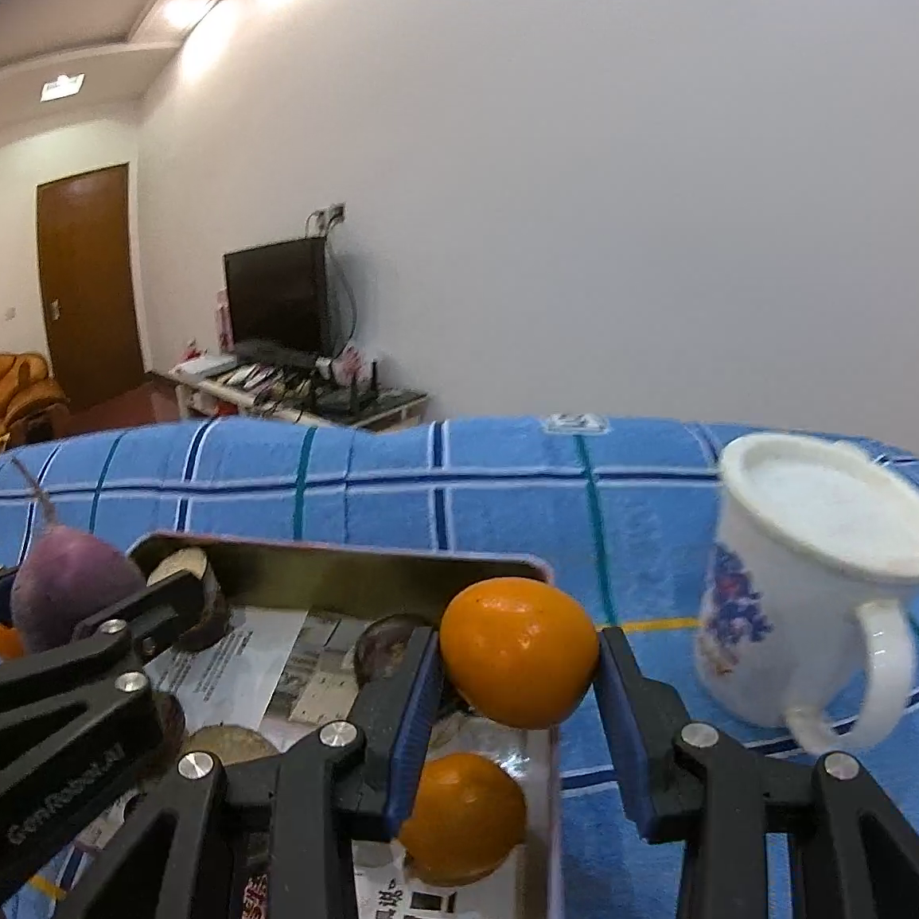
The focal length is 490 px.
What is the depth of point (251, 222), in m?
1.740
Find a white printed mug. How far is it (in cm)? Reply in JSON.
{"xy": [824, 551], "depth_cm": 12.4}
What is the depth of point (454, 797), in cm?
11.9
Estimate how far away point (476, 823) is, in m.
0.115
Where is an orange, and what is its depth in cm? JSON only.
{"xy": [519, 644], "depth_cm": 10.2}
